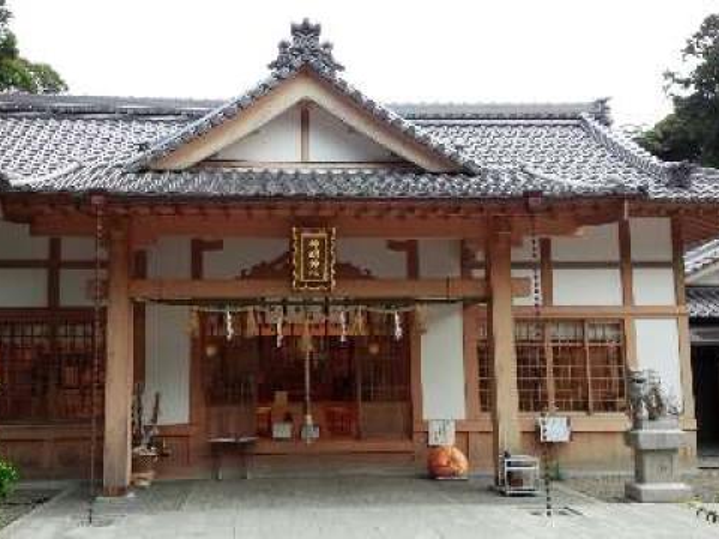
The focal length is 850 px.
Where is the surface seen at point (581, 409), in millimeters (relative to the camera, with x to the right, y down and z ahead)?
(4074, 2569, 15745)

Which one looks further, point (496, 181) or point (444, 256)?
point (444, 256)

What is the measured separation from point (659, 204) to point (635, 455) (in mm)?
4304

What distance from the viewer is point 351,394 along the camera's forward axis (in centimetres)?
1596

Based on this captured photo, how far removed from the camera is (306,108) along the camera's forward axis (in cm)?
1432

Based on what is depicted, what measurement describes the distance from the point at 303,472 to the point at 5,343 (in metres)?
5.73

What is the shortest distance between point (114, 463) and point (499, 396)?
574 cm

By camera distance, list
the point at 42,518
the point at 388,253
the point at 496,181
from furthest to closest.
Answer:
the point at 388,253, the point at 496,181, the point at 42,518

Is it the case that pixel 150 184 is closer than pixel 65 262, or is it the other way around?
pixel 150 184

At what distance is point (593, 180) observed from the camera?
50.4 feet

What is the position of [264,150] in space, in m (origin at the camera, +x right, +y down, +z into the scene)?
(-1.61, -2.01, 14.24)

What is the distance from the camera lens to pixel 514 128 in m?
20.2

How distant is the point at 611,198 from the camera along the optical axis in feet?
40.1

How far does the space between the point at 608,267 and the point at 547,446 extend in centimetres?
352

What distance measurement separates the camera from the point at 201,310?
1348cm

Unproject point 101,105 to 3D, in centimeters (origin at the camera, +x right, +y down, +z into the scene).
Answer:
(-605, -384, 1956)

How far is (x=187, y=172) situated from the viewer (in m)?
13.5

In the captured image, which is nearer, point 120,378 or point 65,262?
point 120,378

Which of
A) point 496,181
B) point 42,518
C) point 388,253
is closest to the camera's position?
point 42,518

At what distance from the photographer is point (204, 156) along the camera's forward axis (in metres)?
13.6

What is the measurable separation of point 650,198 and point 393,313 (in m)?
4.70

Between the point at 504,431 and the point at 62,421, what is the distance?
756 cm

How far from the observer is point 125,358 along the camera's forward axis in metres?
12.1
